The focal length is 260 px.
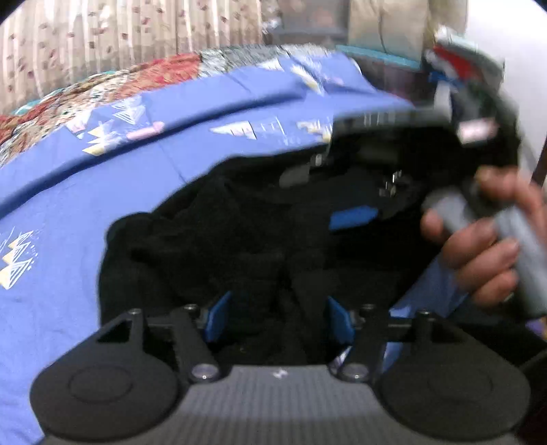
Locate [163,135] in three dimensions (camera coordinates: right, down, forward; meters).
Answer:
(-0.247, -0.208, 0.471)

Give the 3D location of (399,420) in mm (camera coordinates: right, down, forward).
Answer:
(25, 40, 38)

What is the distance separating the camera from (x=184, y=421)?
0.131 feet

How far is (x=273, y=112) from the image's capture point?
544mm

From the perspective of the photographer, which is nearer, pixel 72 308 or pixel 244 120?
pixel 72 308

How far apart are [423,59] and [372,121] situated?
0.751m

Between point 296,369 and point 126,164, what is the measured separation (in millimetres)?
478

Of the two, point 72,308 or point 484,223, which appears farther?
point 72,308

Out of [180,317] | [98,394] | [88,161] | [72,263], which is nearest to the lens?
[98,394]

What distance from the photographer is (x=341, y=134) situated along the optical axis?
14.9cm

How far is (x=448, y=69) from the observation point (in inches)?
20.08

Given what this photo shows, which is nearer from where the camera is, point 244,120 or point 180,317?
point 180,317

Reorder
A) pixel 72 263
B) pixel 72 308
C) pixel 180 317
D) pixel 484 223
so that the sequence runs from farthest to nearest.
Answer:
pixel 72 263 → pixel 72 308 → pixel 484 223 → pixel 180 317

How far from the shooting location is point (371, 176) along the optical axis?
0.534ft

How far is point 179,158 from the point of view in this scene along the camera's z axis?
1.313ft

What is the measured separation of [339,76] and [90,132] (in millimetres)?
724

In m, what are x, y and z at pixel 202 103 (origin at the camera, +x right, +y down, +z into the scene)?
(-0.180, -0.301, 0.515)

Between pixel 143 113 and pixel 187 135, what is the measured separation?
14.2 cm

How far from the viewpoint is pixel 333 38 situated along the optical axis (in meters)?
0.817

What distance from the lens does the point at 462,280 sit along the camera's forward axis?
0.116 m

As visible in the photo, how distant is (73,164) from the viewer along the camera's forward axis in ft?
1.256

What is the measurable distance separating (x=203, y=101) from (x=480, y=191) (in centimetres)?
57.8

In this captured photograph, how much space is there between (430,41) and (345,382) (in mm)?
896
